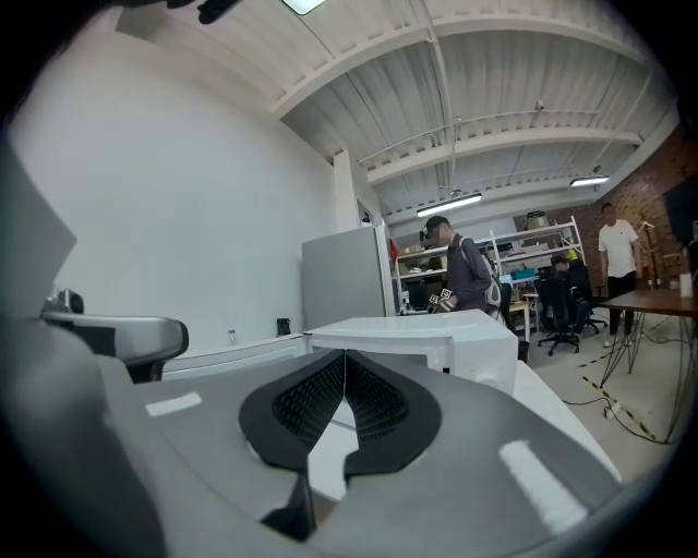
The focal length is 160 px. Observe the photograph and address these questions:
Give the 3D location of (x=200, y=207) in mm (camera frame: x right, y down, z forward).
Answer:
(-733, -337, 615)

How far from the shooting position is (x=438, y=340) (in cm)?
23.5

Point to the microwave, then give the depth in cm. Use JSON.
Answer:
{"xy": [436, 332], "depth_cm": 26.2}

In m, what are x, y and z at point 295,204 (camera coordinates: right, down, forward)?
(-0.420, -0.560, 1.200)

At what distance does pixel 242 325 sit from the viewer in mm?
734

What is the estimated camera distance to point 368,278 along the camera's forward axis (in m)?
0.857

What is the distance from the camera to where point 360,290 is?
867mm

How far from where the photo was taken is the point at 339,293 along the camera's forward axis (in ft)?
2.988

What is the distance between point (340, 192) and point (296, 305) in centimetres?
134.6

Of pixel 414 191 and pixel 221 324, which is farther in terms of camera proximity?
pixel 414 191

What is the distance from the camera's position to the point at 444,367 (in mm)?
225

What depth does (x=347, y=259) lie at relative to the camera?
0.913m

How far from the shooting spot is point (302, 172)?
1.337 m

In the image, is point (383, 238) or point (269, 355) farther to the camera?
point (383, 238)

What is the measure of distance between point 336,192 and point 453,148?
147.9 cm

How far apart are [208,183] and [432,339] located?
113.6 cm

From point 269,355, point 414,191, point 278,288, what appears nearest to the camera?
point 269,355

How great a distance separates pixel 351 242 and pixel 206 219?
0.774 m
